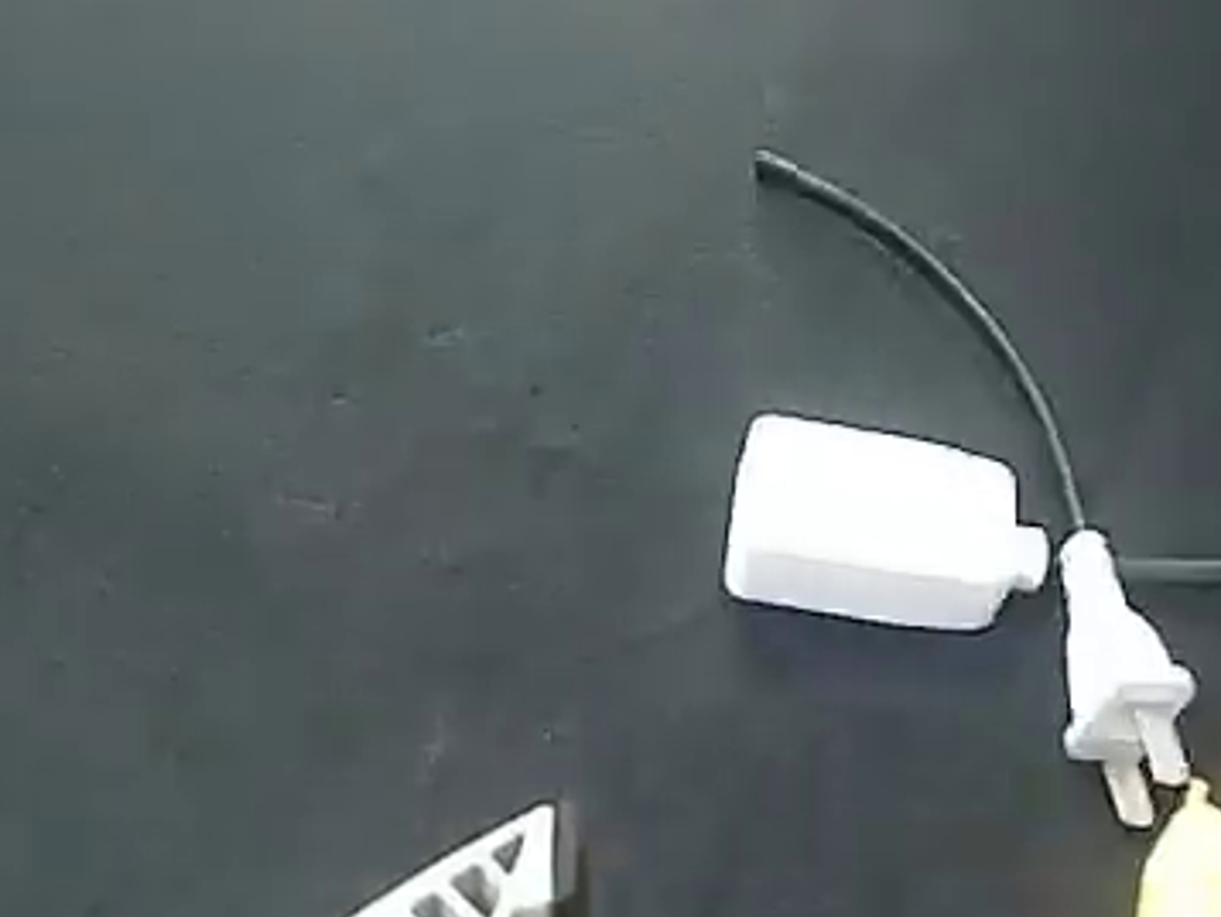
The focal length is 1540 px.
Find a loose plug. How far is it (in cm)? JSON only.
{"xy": [1123, 713], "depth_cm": 25.5}
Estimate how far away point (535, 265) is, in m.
0.33
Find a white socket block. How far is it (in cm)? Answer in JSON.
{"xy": [877, 528], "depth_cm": 26.7}
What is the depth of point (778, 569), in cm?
27.0
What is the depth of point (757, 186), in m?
0.34
